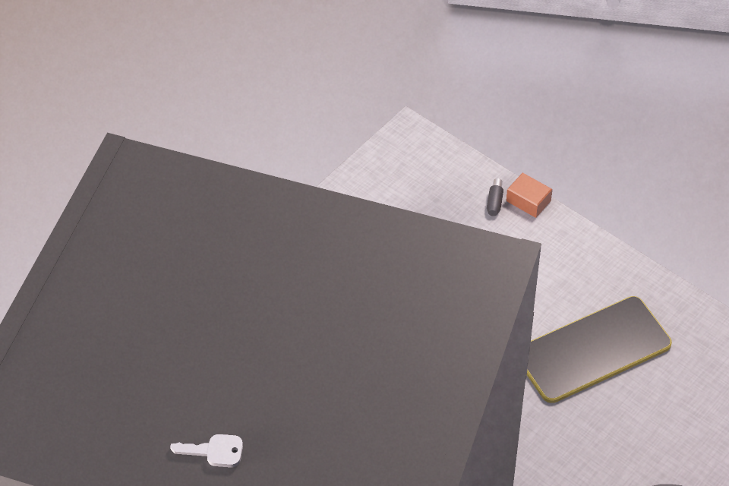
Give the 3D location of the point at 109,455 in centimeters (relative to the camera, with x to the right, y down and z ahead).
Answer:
(-15.8, 13.2, 106.9)

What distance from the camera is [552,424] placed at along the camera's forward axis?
1799 millimetres

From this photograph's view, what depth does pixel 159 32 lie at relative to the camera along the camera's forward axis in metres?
3.28

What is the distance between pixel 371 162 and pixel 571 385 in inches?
14.88

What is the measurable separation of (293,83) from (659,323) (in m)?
1.46

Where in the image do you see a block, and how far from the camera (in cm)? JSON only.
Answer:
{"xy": [528, 194], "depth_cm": 195.3}

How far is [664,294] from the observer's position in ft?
6.22

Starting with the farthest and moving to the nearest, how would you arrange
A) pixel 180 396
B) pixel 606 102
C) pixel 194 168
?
pixel 606 102 → pixel 194 168 → pixel 180 396

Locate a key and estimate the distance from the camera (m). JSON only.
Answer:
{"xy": [215, 450], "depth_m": 1.065}

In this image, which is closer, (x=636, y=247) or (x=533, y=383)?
(x=533, y=383)

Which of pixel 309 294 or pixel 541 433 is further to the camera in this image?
pixel 541 433

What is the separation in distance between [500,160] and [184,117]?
1.918 feet

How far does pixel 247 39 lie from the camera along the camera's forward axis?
327.0cm

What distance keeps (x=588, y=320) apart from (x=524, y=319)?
0.70 meters

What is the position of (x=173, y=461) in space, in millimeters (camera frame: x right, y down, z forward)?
(-118, 135, 1066)

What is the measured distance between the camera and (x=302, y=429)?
1078mm

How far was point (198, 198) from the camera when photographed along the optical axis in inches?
46.88

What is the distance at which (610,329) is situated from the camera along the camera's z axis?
186.0cm

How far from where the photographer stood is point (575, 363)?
1.83 m
